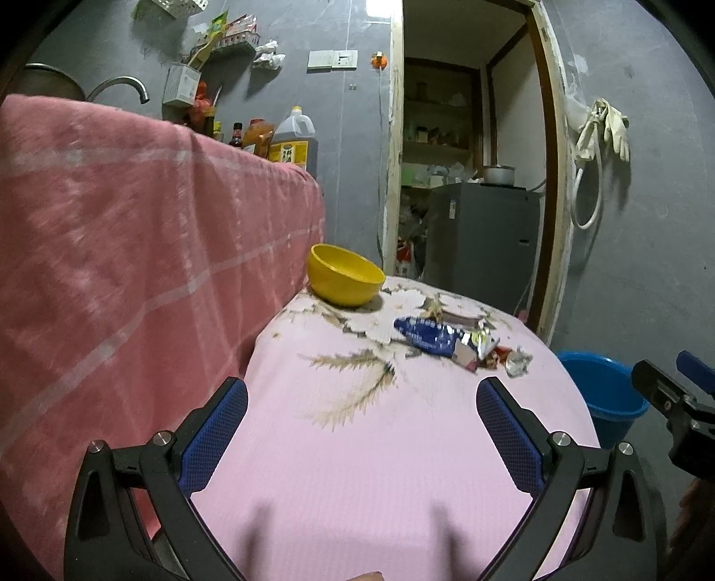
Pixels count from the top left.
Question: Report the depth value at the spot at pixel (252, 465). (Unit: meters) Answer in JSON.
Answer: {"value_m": 0.170}

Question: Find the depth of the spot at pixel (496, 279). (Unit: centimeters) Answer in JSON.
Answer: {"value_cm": 128.3}

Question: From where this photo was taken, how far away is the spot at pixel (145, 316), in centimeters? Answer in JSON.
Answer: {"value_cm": 14.9}

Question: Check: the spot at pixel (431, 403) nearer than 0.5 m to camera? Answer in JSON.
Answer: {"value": true}

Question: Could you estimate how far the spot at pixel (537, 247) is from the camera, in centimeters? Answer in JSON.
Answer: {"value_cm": 122.8}

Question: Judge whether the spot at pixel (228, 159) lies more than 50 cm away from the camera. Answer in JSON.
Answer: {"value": false}

